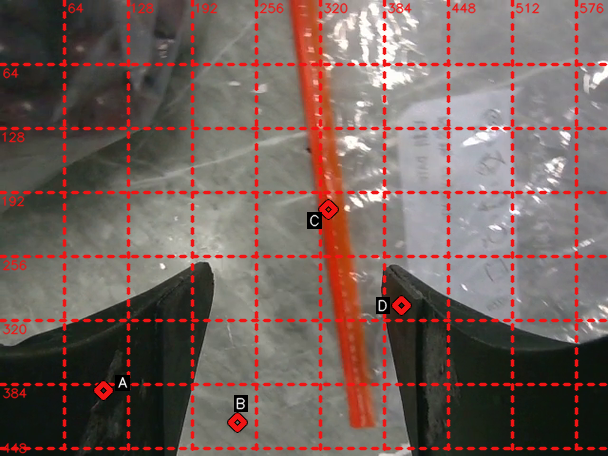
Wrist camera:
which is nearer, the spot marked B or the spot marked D The spot marked B and the spot marked D differ in depth, and the closer of them is the spot marked D.
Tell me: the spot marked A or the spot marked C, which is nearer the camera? When the spot marked A and the spot marked C are compared by distance to the camera, the closer is the spot marked A.
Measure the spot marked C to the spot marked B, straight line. The direct distance between the spot marked C and the spot marked B works out to 12.4 cm.
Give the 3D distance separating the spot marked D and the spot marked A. Taking depth into account, the spot marked D and the spot marked A are 8.5 cm apart.
